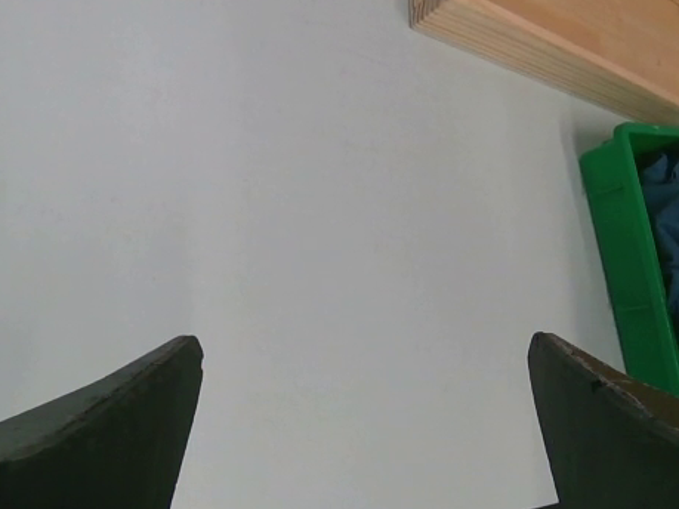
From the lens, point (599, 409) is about 100mm away.
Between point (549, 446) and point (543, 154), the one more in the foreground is point (549, 446).
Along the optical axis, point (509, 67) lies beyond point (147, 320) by 238mm.
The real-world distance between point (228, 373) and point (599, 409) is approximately 287mm.
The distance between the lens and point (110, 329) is 328mm.
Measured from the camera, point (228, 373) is 359mm away.
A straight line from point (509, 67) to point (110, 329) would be 453mm long.
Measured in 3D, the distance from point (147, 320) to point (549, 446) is 265mm.
